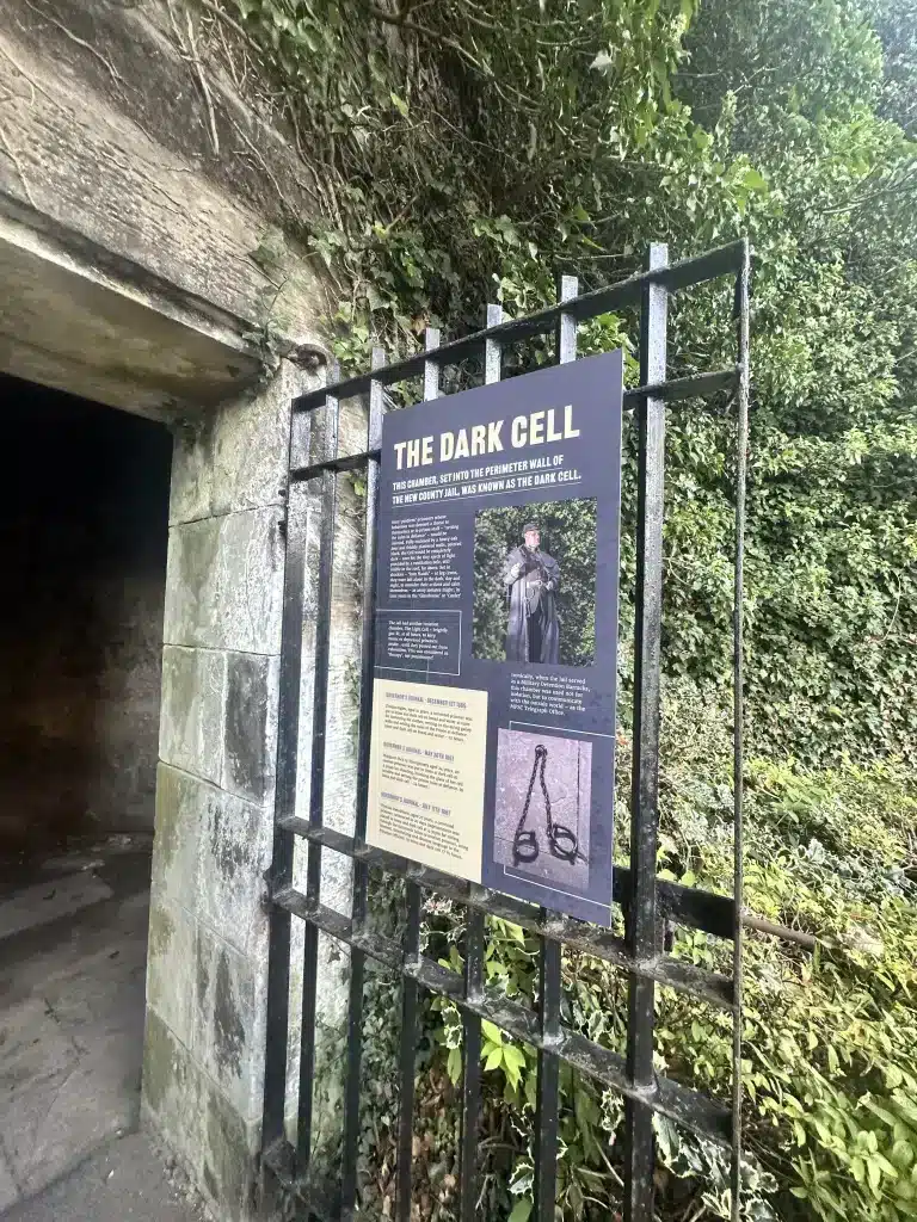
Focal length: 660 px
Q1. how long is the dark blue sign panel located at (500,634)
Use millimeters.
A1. Estimated 809 mm.

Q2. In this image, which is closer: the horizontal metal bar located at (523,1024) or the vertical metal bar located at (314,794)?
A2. The horizontal metal bar, I think.

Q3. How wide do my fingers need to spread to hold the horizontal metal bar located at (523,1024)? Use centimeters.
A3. About 4.3 cm.

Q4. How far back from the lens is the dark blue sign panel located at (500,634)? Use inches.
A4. I'd estimate 42.0 in.

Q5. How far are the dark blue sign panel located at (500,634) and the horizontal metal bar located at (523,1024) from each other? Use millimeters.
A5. I'd say 615 mm.

